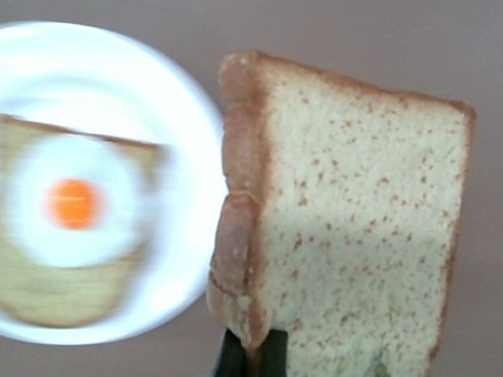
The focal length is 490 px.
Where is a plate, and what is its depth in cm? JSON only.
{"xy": [75, 77], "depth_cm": 33.8}
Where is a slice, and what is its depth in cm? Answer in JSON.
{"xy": [335, 236], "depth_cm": 16.3}
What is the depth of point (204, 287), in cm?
39.3
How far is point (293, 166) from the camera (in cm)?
15.4
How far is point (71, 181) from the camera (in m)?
0.342
